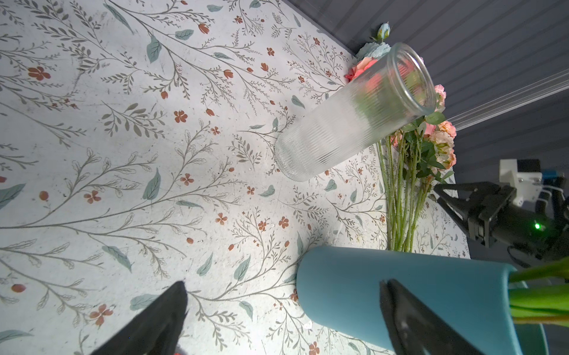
left shift needed to align gripper with the bloom @ (x=92, y=197)? True or false?
True.
Which gripper-frame move puts the fingers right at the floral table cover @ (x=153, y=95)? Answer in metres. Number only. Count left and up and forward as positive.
0.161, 0.062, 0.206
Give the along-axis distance from the fingertip plane to the bloom @ (x=92, y=197). Answer in metres. Number only.
0.110
fingertips to the vase @ (x=461, y=287) under 0.2 m? True or false?
True.
